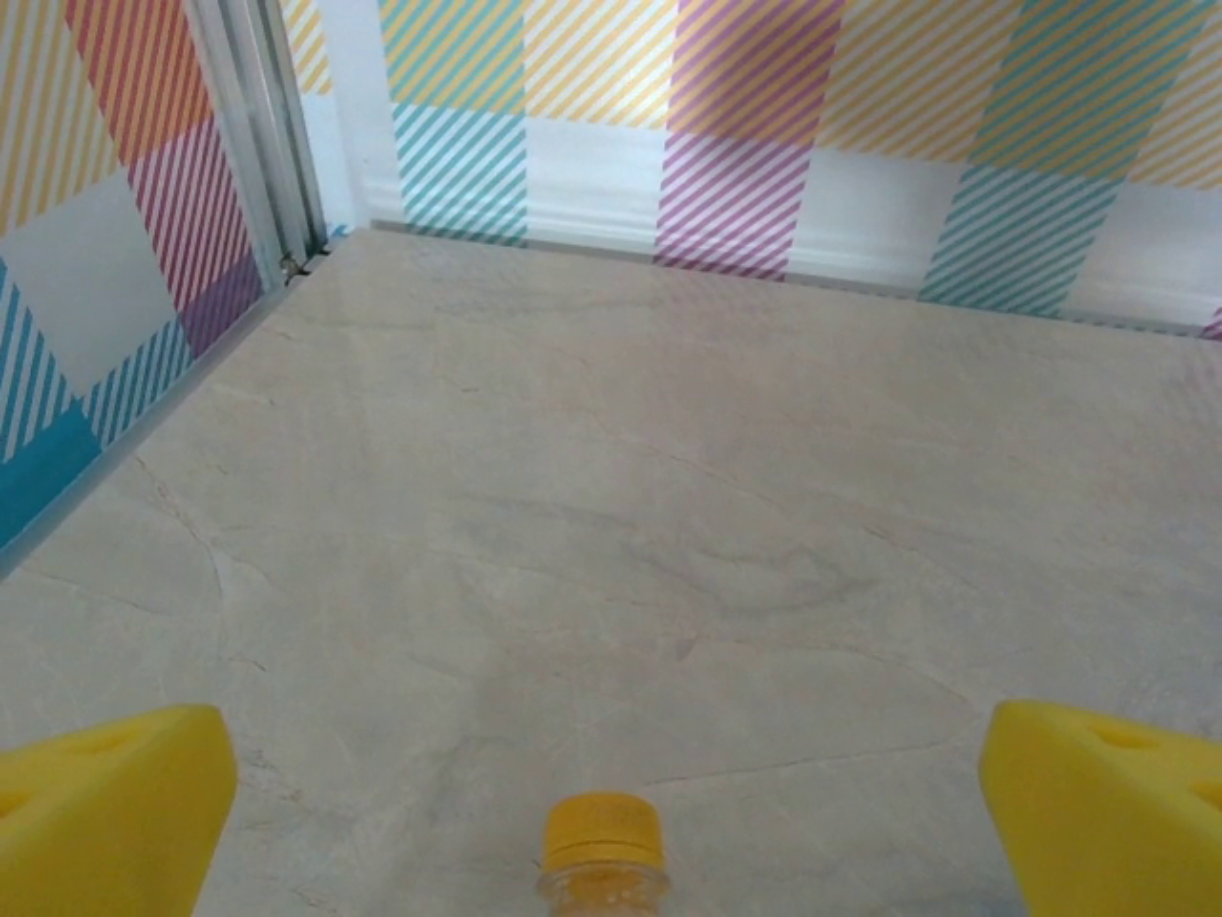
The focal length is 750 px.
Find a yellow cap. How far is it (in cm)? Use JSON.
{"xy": [592, 826], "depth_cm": 18.0}
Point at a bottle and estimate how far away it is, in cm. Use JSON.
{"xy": [604, 864], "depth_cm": 17.5}
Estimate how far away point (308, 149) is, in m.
0.496
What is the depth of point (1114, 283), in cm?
45.7
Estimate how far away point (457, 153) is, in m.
0.481
